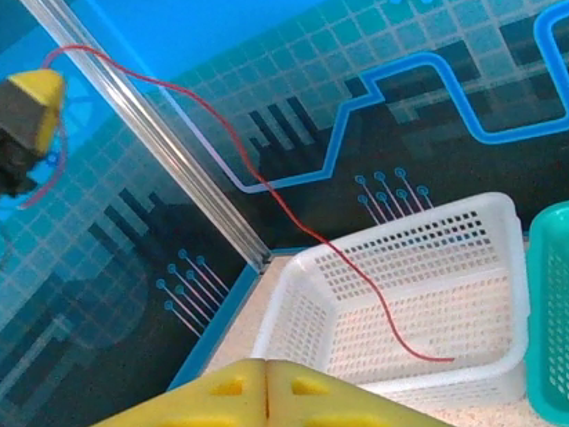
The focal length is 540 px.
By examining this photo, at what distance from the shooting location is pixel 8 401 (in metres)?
0.790

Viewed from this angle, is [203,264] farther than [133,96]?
Yes

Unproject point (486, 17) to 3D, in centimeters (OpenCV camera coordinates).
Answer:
(21.9, -21.3, 58.3)

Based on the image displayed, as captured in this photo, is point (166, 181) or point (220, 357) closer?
point (220, 357)

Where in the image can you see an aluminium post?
[91,62]

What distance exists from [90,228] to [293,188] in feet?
1.165

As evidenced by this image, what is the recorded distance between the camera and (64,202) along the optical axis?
2.871 ft

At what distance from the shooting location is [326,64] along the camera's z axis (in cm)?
72.7

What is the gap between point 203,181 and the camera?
41.11 inches

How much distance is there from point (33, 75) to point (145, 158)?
1.969ft

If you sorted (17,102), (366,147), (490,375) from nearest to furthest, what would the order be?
(17,102) → (490,375) → (366,147)

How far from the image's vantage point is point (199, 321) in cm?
104.2

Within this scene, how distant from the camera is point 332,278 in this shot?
83.2cm

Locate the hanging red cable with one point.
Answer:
(300, 224)

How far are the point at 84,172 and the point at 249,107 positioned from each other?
30.4cm

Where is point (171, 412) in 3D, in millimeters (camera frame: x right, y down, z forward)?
(-15, 27, 73)

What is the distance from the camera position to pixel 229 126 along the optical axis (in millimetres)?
914

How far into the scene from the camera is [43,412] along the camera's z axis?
0.824 m
